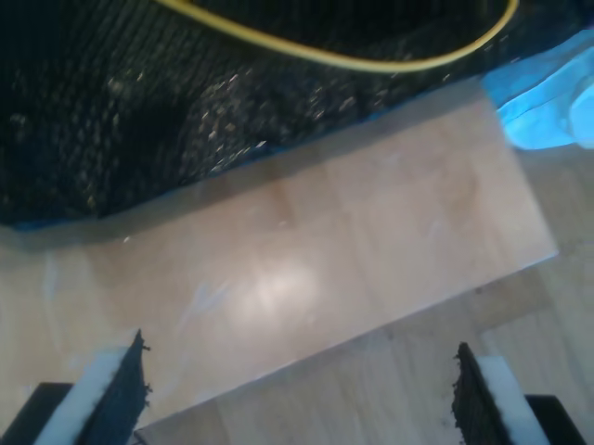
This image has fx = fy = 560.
Estimate how far from the lens the point at column 122, row 165 is. In metres, please. Round it. Answer in JSON.
Answer:
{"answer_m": 0.43}
What's the depth to the point at column 299, row 165 in metres? Round it. Answer in JSON.
Answer:
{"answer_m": 0.50}
Distance from the point at column 313, row 206 to the point at column 9, row 260 in metres? Round it. Answer in JSON.
Answer:
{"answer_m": 0.26}
Can you tell how far the point at column 224, row 179 is from the camera in metres? Round it. Answer in JSON.
Answer:
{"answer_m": 0.49}
how far between the point at column 483, row 89 and the point at column 224, row 179
In metres, please. Round it. Answer in JSON.
Answer:
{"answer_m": 0.26}
